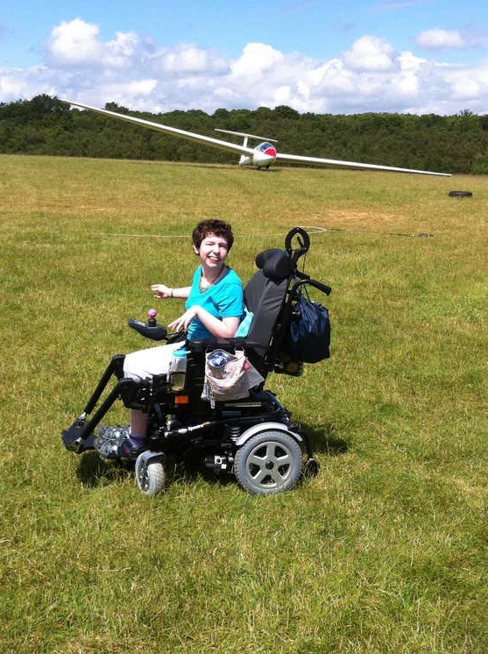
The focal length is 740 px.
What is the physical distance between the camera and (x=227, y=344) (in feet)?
14.6

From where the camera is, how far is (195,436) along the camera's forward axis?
468 centimetres

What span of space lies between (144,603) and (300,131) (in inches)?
1804

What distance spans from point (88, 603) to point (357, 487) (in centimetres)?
195

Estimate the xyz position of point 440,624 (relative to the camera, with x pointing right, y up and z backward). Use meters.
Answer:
(0.88, -1.34, -3.42)

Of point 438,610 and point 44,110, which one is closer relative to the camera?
point 438,610

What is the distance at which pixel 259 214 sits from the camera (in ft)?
73.3

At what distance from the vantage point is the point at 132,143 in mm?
66203

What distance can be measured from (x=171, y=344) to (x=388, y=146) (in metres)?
35.8

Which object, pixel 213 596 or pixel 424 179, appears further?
pixel 424 179

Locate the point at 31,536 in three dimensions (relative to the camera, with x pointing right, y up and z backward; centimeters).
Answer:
(-115, -113, -403)

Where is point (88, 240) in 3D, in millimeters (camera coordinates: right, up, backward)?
(-3191, 1778, -14998)

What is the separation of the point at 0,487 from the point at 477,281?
961 centimetres

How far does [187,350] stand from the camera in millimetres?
4434

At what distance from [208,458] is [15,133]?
224 ft

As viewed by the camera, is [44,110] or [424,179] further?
[44,110]

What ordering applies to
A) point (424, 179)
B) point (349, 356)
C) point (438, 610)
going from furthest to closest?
1. point (424, 179)
2. point (349, 356)
3. point (438, 610)

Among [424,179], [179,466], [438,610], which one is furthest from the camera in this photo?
[424,179]

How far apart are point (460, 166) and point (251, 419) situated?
45.3 m

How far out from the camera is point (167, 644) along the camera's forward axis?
3217mm

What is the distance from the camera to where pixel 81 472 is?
15.9ft

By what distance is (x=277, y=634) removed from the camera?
10.8 ft
